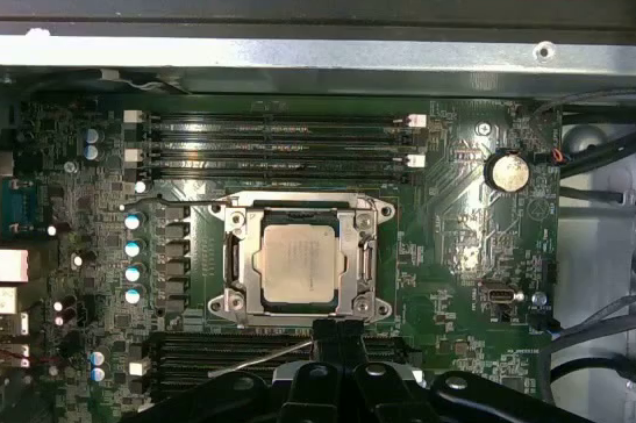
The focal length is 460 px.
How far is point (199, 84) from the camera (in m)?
0.242
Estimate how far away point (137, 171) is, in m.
0.241
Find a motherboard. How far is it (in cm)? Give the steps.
Pixel: (209, 223)
Edge pixels: (27, 263), (554, 271)
Size in pixels = sqrt((554 - 27)^2 + (271 - 263)^2) = 527 px
Real size: about 28.1 cm
Distance = focal length * real size / size in pixels = 460 * 28.1 / 527 = 24.5 cm
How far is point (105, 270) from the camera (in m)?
0.260
